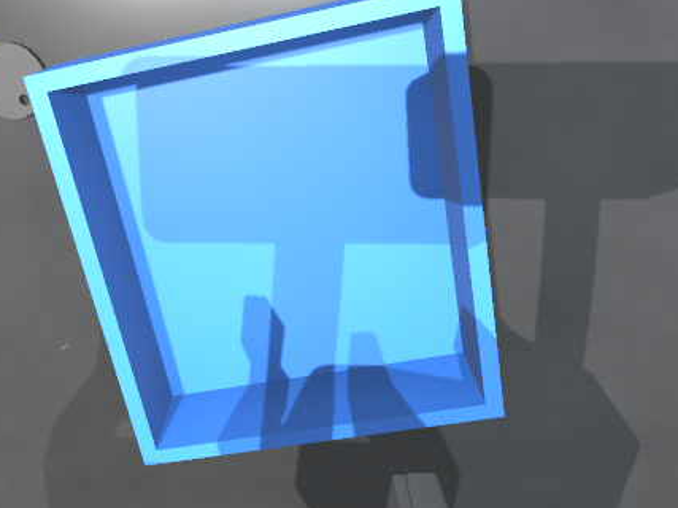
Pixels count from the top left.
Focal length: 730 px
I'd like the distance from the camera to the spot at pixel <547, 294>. 29.2 cm
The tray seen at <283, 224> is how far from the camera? 27.4 cm
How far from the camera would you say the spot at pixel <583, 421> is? 31.4 cm
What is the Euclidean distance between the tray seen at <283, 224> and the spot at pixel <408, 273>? 5.2 cm
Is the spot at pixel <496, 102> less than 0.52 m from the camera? yes
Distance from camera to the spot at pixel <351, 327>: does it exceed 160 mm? yes
